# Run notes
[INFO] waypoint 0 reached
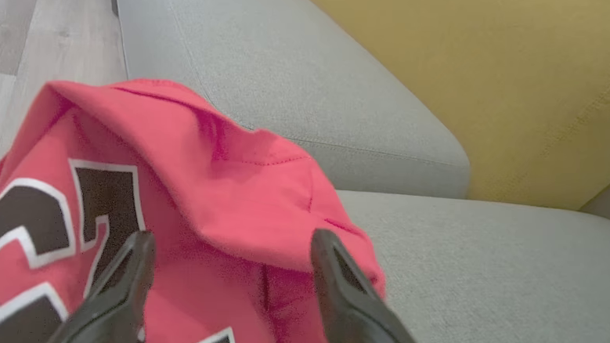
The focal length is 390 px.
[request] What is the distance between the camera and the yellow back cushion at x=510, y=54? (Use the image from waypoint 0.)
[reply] It's 31.7 inches away.
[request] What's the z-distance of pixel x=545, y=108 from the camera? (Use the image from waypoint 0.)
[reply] It's 29.5 inches away.
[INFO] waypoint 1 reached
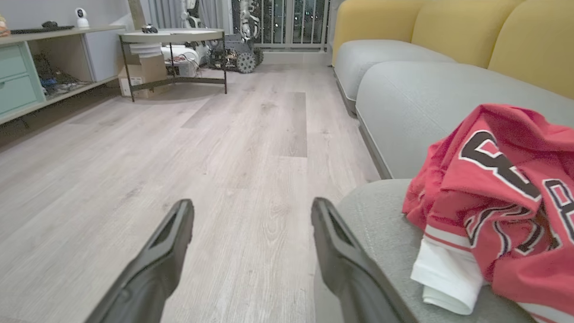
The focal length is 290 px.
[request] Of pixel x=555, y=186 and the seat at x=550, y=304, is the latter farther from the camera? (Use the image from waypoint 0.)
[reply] No
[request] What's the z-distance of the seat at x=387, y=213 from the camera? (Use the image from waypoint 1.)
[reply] Maybe 17.2 inches.
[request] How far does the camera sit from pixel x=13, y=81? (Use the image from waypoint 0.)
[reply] It's about 34.8 inches away.
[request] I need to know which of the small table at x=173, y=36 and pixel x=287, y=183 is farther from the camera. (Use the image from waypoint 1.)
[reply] The small table at x=173, y=36 is farther.
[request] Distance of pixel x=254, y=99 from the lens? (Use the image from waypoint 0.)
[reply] Estimated at 21.9 inches.
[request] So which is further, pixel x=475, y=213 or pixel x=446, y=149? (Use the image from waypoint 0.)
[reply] That would be pixel x=446, y=149.
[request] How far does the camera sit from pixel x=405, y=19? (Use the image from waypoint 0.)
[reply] The camera is 40.3 inches from pixel x=405, y=19.
